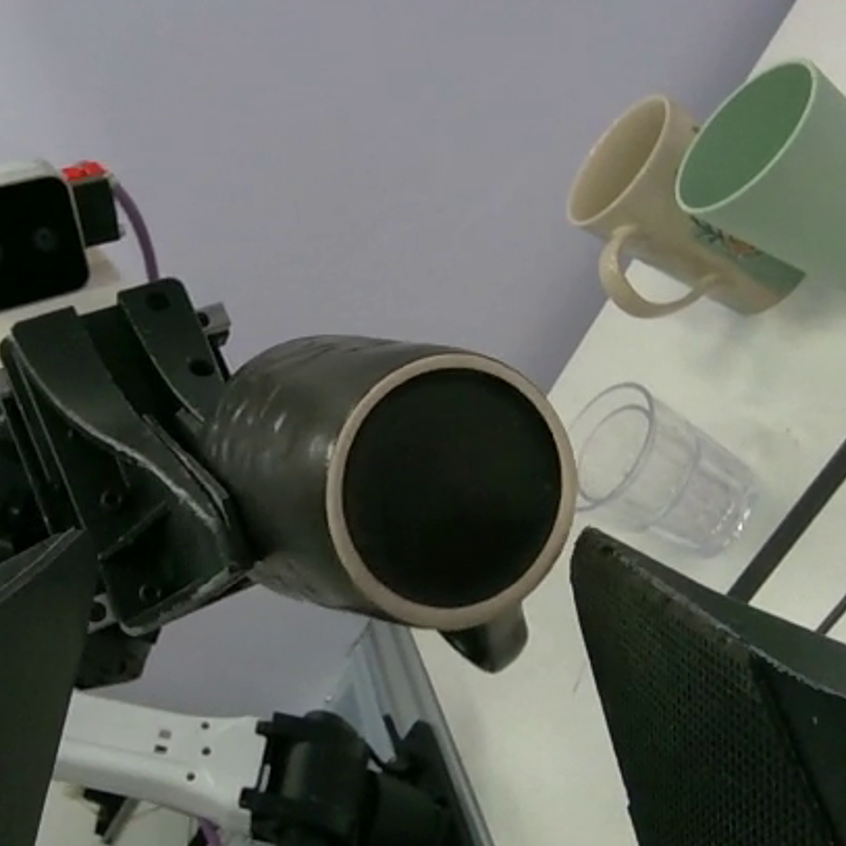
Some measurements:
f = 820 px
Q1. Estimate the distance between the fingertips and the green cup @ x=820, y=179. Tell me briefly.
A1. The green cup @ x=820, y=179 is 36.0 cm away.

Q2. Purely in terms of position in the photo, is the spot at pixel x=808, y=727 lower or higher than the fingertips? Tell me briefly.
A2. The spot at pixel x=808, y=727 is lower in the photo.

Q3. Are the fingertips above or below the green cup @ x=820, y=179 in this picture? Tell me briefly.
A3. In the picture, the fingertips are below the green cup @ x=820, y=179.

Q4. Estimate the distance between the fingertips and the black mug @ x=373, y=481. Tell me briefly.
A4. The black mug @ x=373, y=481 is 1.4 cm away.

